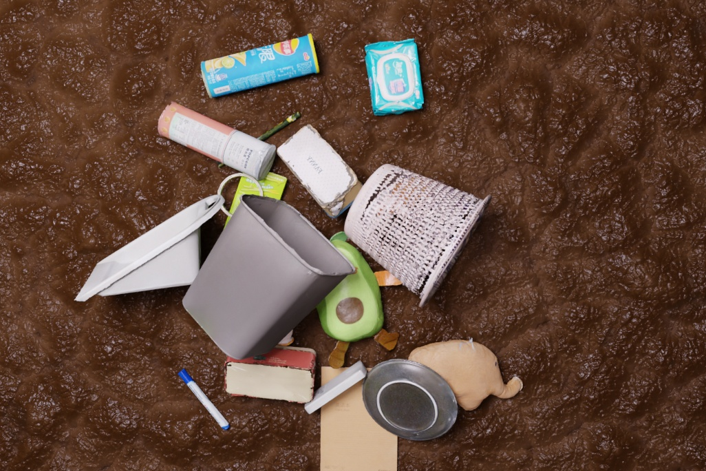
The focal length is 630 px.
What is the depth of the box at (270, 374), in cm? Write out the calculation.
Opposite edges: (224, 367), (315, 376)
Actual span parallel to the image plane ≈ 17.1 cm
Span in pixels = √((315 − 224)² + (376 − 367)²) = 91 px
Distance = focal length × actual span / span in pixels = 630 × 17.1 / 91 = 118.4 cm
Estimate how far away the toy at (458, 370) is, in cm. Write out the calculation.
Opposite edges: (408, 356), (522, 387)
Actual span parallel to the image plane ≈ 22.0 cm
Span in pixels = √((522 − 408)² + (387 − 356)²) = 118 px
Distance = focal length × actual span / span in pixels = 630 × 22.0 / 118 = 117.5 cm
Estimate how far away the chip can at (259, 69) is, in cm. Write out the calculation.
Opposite edges: (203, 81), (316, 52)
Actual span parallel to the image plane ≈ 21.5 cm
Span in pixels = √((316 − 203)² + (81 − 52)²) = 117 px
Distance = focal length × actual span / span in pixels = 630 × 21.5 / 117 = 115.8 cm
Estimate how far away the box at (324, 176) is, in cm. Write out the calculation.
Opposite edges: (291, 136), (350, 205)
Actual span parallel to the image plane ≈ 16.5 cm
Span in pixels = √((350 − 291)² + (205 − 136)²) = 91 px
Distance = focal length × actual span / span in pixels = 630 × 16.5 / 91 = 114.2 cm
